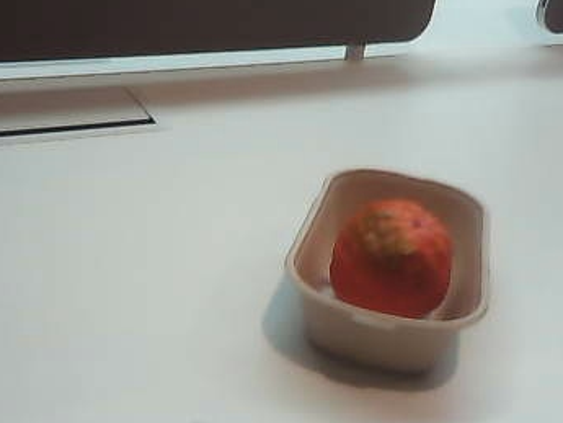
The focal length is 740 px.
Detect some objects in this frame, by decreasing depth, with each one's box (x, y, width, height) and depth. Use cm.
- red round fruit: [330, 199, 122, 118], 42.0 cm
- beige plastic container: [286, 170, 202, 202], 39.8 cm

